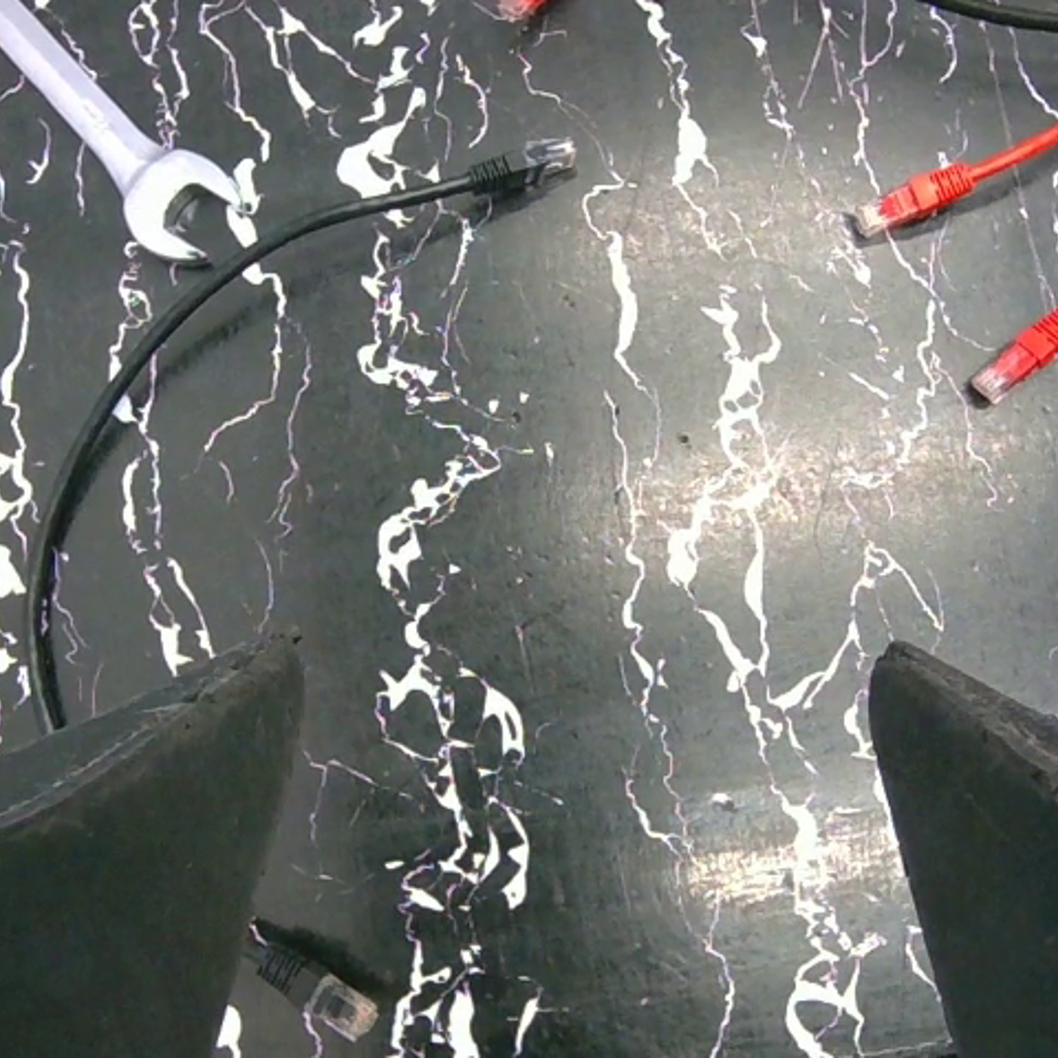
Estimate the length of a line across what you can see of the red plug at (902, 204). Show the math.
Actual size ≈ 4.6 cm
Edges: (856, 228), (972, 170)
Apparent size = √((972 - 856)² + (228 - 170)²) = 130 px
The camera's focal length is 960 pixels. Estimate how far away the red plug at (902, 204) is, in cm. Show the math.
Depth = focal length × actual size / apparent size = 960 × 4.6 / 130 = 34.0 cm
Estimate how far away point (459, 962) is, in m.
0.338
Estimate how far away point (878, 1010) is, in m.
0.334
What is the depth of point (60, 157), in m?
0.378
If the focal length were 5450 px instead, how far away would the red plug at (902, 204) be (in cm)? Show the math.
Depth = focal length × actual size / apparent size = 5450 × 4.6 / 130 = 192.8 cm
